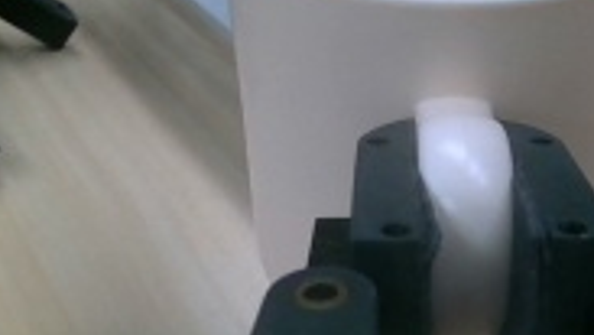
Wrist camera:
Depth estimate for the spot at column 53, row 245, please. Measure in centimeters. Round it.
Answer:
28 centimeters
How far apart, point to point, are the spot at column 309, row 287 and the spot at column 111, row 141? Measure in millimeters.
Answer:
264 millimeters
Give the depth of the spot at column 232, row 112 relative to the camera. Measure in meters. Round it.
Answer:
0.32 meters
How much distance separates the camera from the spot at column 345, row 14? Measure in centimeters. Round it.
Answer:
9 centimeters
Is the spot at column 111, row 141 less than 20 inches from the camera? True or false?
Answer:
true
